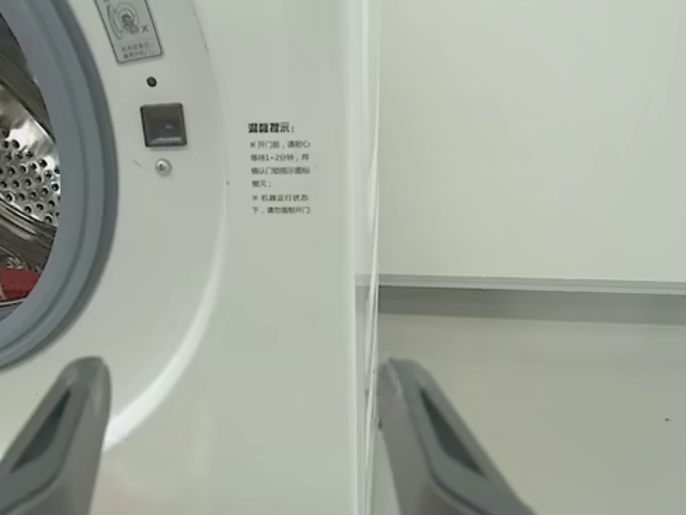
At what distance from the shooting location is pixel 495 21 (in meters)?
0.831

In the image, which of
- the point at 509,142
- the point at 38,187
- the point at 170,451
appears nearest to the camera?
the point at 170,451

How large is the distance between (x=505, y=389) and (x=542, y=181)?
260mm

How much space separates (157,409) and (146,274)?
81 millimetres

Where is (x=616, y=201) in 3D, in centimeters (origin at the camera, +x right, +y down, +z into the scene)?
(32.7, -6.6, 93.0)

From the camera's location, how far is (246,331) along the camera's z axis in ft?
1.179

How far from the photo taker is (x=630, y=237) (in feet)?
3.126

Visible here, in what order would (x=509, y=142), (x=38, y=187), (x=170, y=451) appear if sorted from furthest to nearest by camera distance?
(x=509, y=142) → (x=38, y=187) → (x=170, y=451)

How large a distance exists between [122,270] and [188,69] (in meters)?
0.116

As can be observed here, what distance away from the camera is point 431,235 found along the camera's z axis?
965 mm

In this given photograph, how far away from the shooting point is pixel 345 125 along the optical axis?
31.3cm

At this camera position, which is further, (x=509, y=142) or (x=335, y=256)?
(x=509, y=142)

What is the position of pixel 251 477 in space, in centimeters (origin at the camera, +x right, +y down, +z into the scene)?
(-5.5, 13.2, 40.6)

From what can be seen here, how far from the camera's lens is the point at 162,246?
0.358 metres

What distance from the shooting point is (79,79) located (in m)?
0.319

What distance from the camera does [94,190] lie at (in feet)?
1.123

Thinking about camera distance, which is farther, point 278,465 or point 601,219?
point 601,219

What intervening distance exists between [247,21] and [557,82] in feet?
2.096

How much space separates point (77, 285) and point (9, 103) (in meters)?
0.419

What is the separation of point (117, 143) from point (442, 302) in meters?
0.816

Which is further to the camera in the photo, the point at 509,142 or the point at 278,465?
the point at 509,142

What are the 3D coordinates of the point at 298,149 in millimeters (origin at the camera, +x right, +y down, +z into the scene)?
(-21, -48, 317)

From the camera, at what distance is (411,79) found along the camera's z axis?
86.6 centimetres
